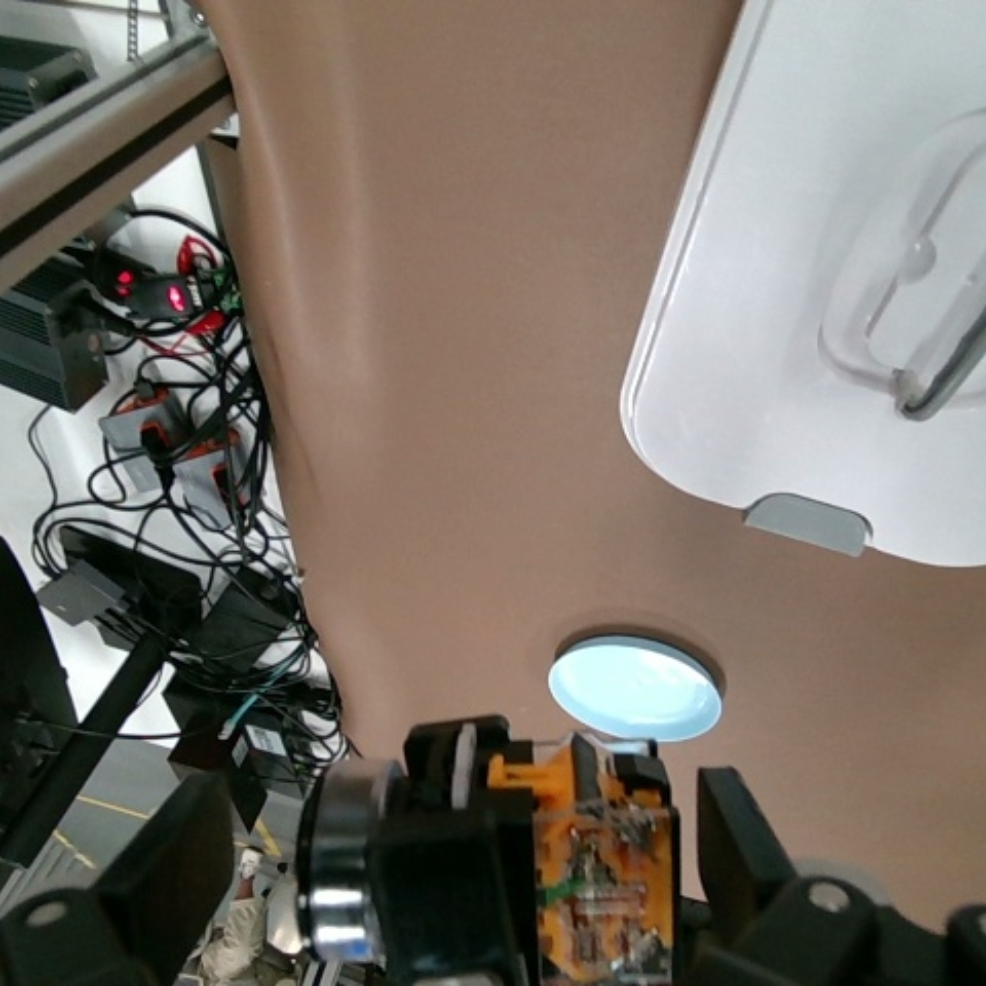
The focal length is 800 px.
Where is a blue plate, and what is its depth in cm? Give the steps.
Location: (635, 689)
Opposite edges: (549, 679), (721, 688)
Size in pixels = √((721 - 549)² + (688 - 679)²) = 172 px
True size ≈ 18.4 cm
Distance = focal length × true size / size in pixels = 800 × 18.4 / 172 = 85.6 cm
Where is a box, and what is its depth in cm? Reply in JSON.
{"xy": [923, 309], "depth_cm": 33.2}
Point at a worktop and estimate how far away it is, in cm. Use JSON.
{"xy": [452, 370], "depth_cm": 61.4}
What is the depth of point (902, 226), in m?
0.311
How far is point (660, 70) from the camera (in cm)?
43.3
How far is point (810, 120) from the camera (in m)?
0.292
